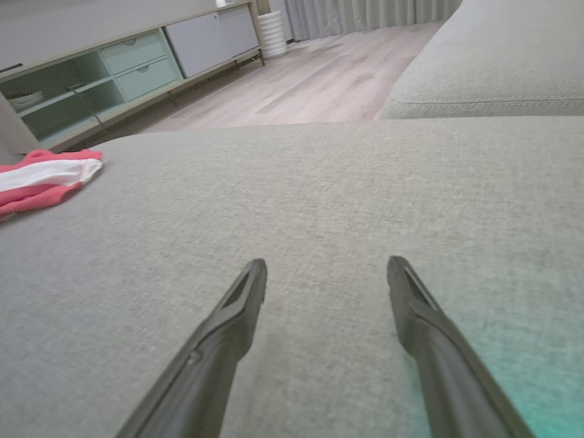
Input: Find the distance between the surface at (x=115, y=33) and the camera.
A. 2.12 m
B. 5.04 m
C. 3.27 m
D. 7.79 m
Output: A
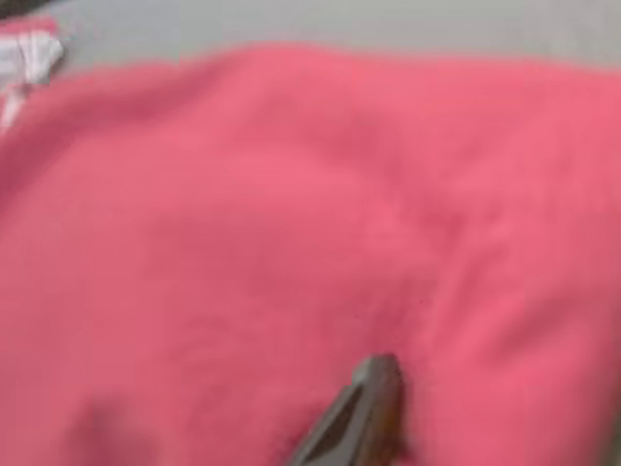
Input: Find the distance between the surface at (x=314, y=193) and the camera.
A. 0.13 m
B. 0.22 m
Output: A
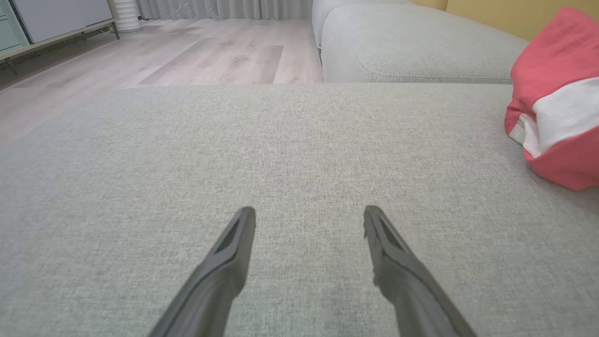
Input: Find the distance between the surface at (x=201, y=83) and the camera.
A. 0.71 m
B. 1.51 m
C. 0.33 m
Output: B
